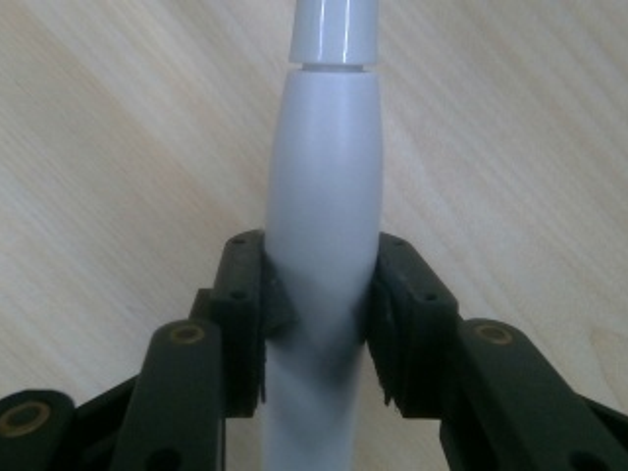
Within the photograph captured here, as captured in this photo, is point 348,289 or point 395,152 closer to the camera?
point 348,289

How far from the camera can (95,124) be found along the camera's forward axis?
13.4 cm

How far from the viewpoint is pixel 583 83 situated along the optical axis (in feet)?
0.477

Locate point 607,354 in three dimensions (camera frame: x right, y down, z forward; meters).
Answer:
(0.102, 0.042, 0.159)

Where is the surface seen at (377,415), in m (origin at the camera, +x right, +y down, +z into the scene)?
(0.023, 0.065, 0.156)

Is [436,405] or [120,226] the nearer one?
[436,405]

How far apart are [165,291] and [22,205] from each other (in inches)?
2.25

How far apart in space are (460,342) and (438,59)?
0.335 ft

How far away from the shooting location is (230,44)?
0.441 ft

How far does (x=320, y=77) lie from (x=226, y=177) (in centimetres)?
7.1

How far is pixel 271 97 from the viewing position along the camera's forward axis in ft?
0.453

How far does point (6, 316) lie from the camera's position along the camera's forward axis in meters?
0.141

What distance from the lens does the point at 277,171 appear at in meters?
0.084

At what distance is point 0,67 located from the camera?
0.129m

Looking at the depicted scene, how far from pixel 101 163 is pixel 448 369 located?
122 mm

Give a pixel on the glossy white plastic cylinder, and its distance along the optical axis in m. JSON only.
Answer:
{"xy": [322, 197], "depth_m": 0.082}

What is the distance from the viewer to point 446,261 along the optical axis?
15.0 cm
